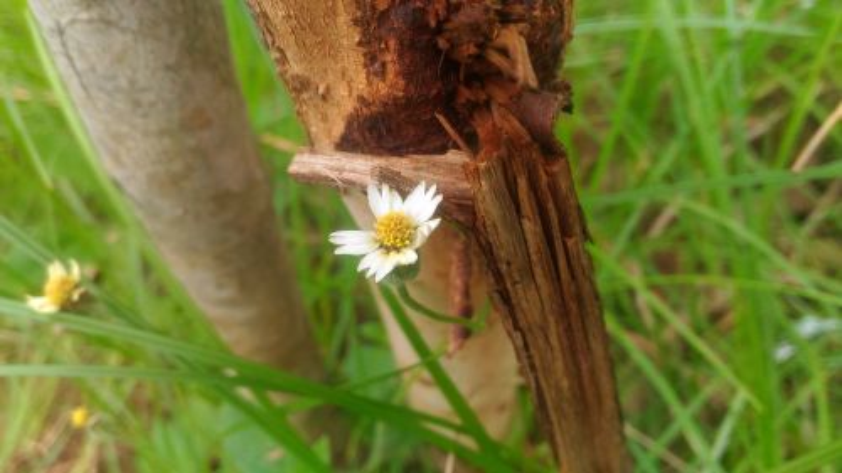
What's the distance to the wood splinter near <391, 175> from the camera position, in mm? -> Close to 182 mm.
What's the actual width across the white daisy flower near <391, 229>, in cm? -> Maybe 1.6 cm.
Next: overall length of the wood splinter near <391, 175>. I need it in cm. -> It's 2.7 cm long.
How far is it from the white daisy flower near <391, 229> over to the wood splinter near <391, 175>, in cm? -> 0.8 cm or so.
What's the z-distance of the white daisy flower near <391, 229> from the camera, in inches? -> 7.1 in.
